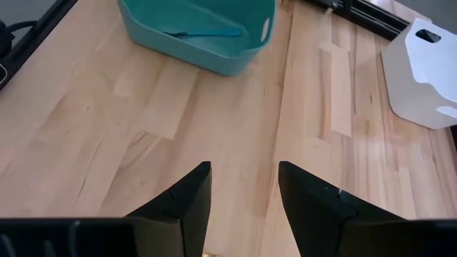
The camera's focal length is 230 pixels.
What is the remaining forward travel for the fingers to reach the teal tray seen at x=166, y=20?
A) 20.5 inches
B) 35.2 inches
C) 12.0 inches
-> C)
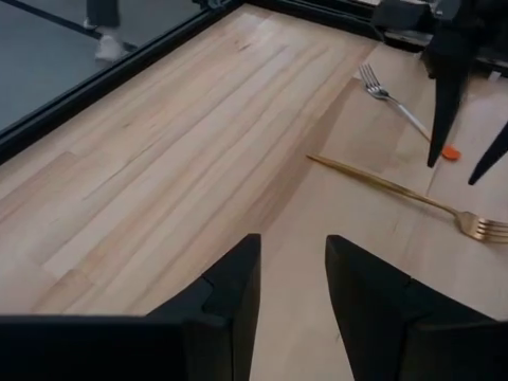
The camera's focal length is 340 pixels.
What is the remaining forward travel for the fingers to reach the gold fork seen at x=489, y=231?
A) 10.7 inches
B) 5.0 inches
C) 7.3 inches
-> C)
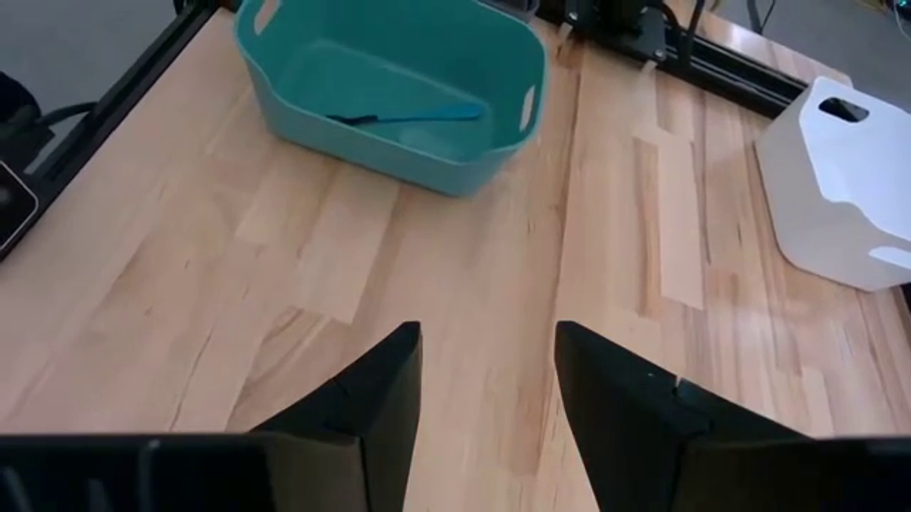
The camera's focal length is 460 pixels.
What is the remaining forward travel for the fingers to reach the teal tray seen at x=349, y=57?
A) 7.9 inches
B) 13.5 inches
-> B)
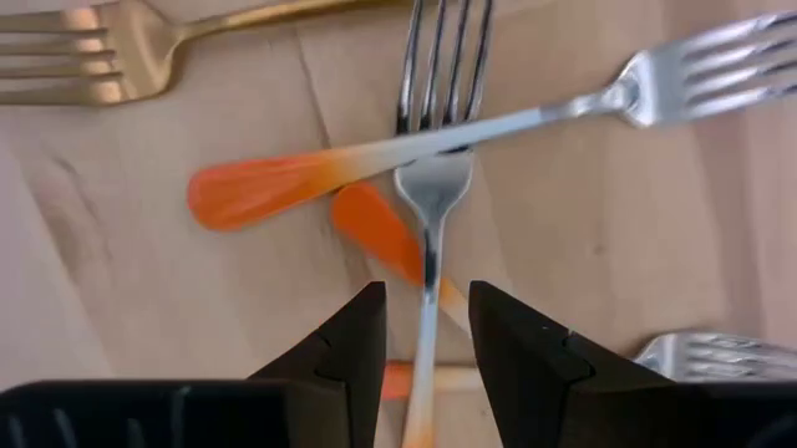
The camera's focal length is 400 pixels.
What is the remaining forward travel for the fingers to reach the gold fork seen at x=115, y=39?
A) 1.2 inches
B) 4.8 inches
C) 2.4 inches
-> A)
